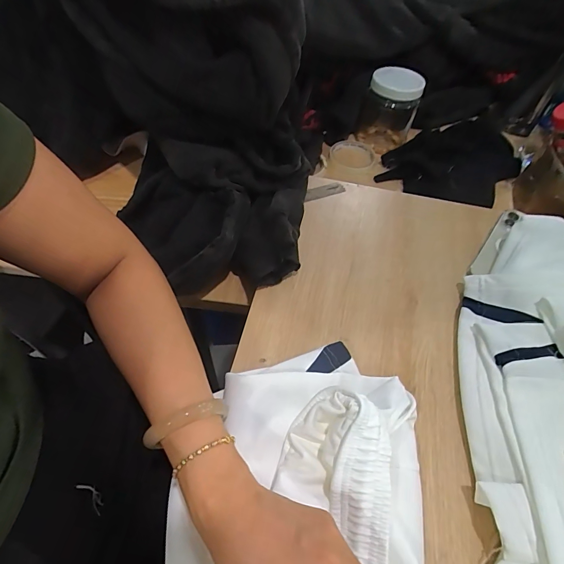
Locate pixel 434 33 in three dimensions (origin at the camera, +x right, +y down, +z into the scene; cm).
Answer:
(27.0, -44.0, 64.2)

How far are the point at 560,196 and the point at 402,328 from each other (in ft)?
1.18

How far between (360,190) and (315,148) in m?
0.15

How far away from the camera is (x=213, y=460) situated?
26.4 cm

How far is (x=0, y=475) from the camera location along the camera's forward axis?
0.799ft

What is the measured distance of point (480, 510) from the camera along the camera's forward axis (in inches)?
12.56

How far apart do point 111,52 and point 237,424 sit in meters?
0.46

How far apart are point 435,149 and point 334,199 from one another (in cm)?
24.0

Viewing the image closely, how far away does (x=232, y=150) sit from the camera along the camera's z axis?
531 mm

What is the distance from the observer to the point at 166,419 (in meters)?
0.28

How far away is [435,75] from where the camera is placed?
0.77 metres

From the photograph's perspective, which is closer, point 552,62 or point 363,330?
point 363,330

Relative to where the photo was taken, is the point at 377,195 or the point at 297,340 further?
the point at 377,195

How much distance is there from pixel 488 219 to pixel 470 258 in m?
0.09

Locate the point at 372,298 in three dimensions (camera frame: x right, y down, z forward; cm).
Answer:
(11.3, 2.0, 45.3)

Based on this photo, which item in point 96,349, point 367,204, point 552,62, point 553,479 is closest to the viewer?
point 553,479

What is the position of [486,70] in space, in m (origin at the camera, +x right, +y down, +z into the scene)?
(0.433, -0.448, 0.768)

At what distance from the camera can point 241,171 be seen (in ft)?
1.76

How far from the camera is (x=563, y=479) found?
0.966ft

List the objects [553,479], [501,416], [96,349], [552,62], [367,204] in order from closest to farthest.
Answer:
[553,479] → [501,416] → [96,349] → [367,204] → [552,62]

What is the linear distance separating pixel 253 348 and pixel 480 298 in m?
0.28

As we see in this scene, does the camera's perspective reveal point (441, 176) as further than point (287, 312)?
Yes

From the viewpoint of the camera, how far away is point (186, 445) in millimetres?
263
